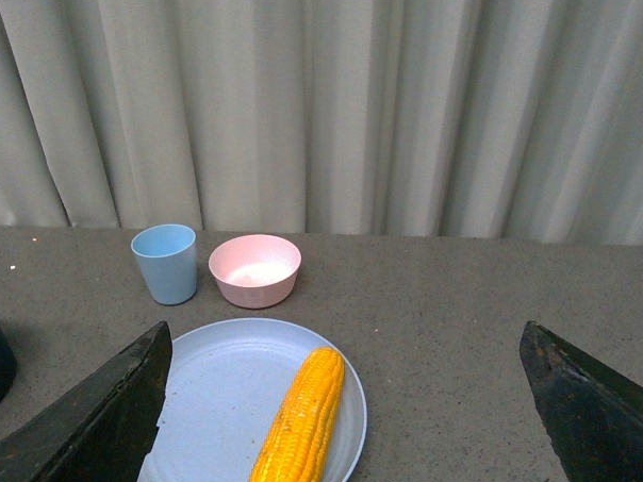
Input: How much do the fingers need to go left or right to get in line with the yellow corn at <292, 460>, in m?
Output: left 0.016 meters
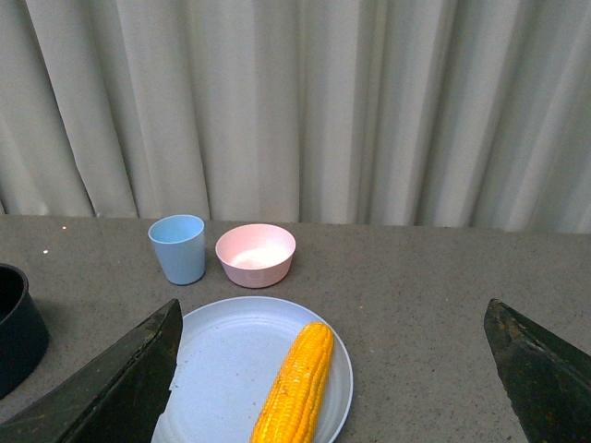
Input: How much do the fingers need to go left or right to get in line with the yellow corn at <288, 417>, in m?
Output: left 0.015 meters
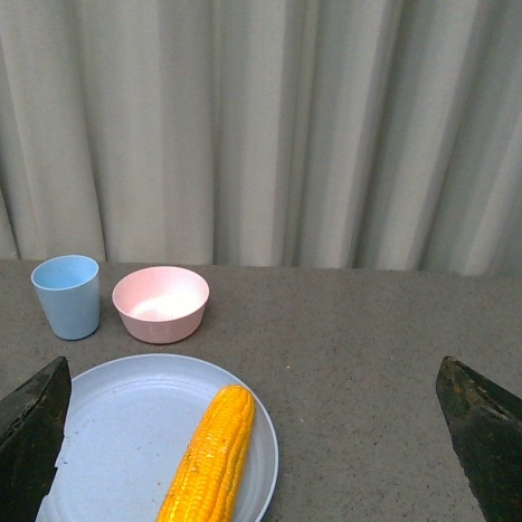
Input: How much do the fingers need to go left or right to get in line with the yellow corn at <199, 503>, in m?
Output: left 0.015 meters
